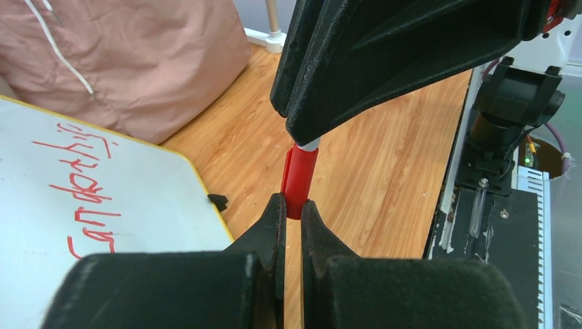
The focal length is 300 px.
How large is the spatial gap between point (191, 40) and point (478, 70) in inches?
22.33

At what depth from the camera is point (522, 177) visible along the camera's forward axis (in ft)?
1.404

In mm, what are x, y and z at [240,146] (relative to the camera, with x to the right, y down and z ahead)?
(-100, -38, 532)

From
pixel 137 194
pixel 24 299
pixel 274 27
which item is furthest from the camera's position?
pixel 274 27

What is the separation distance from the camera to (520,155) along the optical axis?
1.496 ft

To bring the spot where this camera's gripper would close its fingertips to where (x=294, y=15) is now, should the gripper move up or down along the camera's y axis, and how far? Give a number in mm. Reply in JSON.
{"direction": "up", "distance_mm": 70}

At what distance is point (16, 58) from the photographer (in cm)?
37.2

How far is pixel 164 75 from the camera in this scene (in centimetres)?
48.6

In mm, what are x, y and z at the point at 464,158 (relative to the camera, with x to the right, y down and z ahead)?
(259, -14, 453)

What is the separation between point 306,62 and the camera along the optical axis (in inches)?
3.68

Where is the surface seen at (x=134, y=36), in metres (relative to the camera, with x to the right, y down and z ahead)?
(-0.242, -0.195, 0.437)

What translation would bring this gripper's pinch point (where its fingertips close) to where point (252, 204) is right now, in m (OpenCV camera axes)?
(-0.066, 0.037, 0.298)

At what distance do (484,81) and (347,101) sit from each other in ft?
1.228

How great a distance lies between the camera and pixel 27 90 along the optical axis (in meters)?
0.400

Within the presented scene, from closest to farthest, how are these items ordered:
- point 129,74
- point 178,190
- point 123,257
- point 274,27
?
1. point 123,257
2. point 178,190
3. point 129,74
4. point 274,27

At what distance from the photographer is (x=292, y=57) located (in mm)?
103

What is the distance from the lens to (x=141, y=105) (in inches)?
18.98

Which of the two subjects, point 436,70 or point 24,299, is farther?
point 24,299

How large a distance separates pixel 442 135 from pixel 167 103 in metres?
0.473

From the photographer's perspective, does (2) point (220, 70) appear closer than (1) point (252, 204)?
No

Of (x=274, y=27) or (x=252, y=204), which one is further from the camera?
(x=274, y=27)

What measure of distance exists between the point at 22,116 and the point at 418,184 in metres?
0.495

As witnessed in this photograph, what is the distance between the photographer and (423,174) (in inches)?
17.78

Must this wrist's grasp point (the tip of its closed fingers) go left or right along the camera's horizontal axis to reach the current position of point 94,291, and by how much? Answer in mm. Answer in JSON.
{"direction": "left", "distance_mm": 21}

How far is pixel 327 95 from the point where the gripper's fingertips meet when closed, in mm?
68

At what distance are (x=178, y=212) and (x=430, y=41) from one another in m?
0.331

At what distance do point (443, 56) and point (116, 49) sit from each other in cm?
47.2
